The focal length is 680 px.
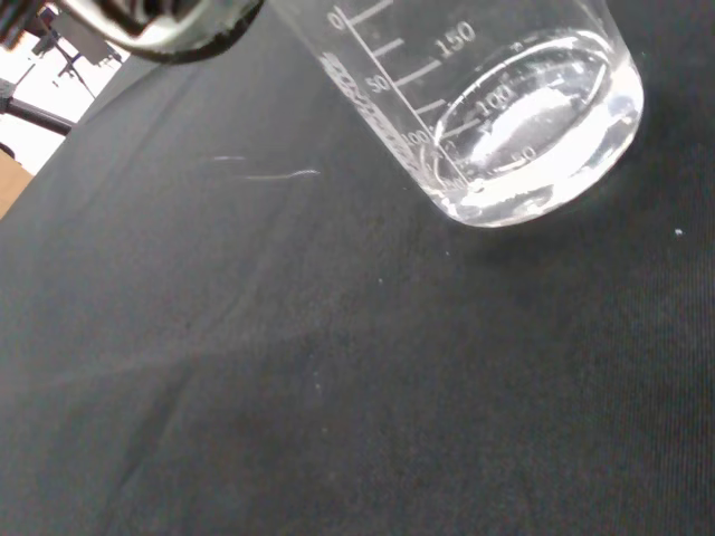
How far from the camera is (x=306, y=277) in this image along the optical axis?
9.34 inches

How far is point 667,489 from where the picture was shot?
0.117 meters

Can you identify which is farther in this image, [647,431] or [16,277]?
[16,277]

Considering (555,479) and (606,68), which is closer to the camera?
(555,479)

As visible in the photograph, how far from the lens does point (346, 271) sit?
0.223m

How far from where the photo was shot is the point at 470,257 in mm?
189

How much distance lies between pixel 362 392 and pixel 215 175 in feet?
0.699

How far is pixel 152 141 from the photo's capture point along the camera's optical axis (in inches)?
19.31

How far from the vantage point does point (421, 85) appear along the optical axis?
163mm

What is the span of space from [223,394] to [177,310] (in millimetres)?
75

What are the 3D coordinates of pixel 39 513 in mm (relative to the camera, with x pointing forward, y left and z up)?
(249, 116, -89)

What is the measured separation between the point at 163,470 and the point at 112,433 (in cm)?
4.7

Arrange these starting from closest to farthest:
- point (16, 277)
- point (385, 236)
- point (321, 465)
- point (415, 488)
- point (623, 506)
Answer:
point (623, 506) → point (415, 488) → point (321, 465) → point (385, 236) → point (16, 277)

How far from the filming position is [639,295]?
5.77 inches

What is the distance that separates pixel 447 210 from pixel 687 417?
0.091 m

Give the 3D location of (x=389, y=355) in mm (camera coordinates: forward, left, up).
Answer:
(184, -8, -23)

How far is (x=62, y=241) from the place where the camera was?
47.0 cm

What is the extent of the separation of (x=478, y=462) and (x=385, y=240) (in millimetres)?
93

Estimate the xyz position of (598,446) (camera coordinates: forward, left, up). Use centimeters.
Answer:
(13.0, -4.5, -3.4)

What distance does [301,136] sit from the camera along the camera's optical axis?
0.322 metres

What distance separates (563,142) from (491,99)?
2.3 cm

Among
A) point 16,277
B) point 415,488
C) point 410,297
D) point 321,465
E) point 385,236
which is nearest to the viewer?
point 415,488

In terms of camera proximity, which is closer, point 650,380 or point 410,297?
point 650,380
